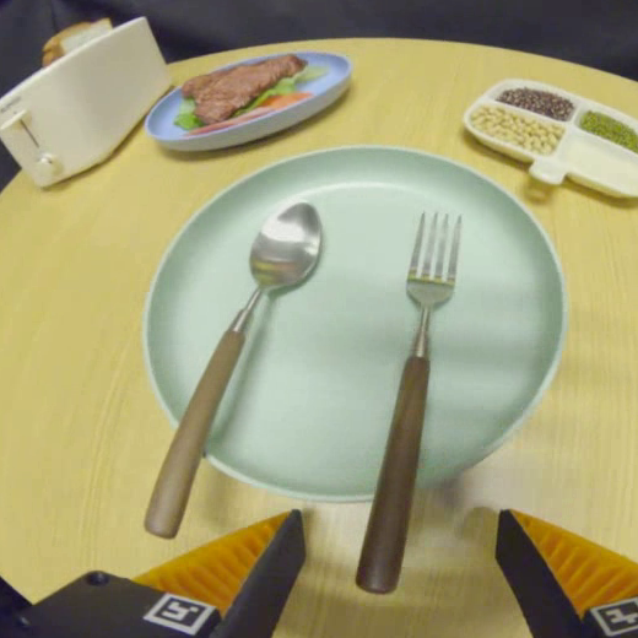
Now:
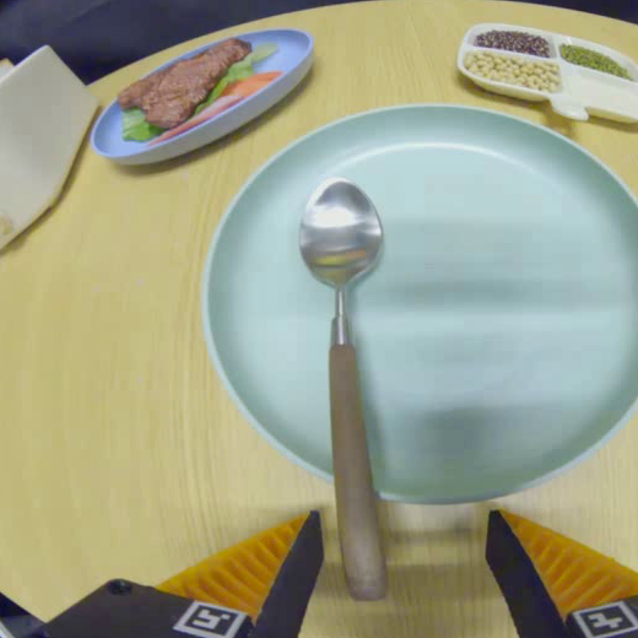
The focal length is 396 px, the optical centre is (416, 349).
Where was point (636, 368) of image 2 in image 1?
[491, 427]
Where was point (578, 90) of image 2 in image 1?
[574, 156]
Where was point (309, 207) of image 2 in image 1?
[271, 219]
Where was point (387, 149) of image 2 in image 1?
[361, 184]
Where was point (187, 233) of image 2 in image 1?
[183, 218]
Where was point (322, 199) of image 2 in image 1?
[284, 214]
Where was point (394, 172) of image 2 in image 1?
[356, 205]
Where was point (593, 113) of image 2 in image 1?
[576, 180]
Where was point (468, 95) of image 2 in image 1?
[463, 146]
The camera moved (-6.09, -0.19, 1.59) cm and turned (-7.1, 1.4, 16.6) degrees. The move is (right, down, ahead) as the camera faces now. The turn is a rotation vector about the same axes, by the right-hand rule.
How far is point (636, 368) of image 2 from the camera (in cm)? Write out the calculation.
Match in image 1: (491, 427)
Lens distortion: too large to triangulate
Estimated depth ≈ 15.4 cm
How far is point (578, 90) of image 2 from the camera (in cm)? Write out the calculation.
Match in image 1: (574, 156)
Lens distortion: too large to triangulate
Estimated depth ≈ 21.0 cm
